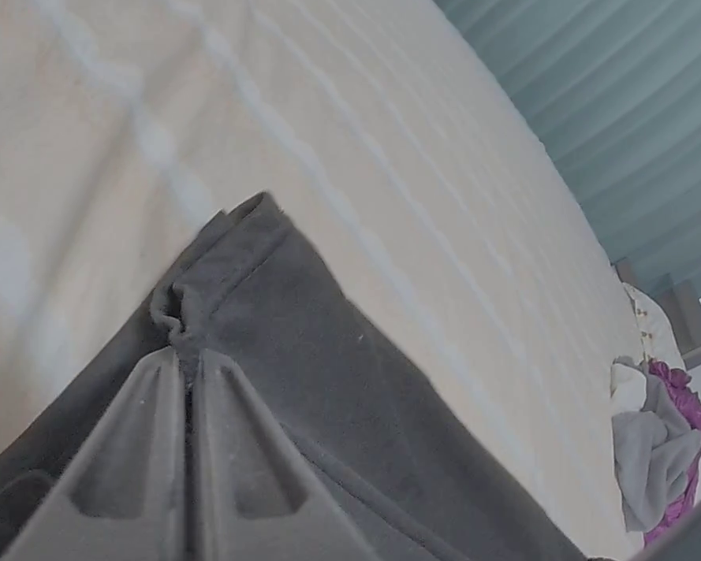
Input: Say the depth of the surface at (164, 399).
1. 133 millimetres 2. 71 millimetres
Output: 2.
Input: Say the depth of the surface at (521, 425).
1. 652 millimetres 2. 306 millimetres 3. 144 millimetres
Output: 2.
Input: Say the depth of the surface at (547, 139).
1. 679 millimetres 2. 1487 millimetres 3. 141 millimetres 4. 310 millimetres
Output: 2.
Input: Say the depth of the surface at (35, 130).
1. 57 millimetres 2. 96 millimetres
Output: 2.
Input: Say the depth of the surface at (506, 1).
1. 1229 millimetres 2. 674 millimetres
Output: 1.
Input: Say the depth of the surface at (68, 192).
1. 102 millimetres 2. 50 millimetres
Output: 1.
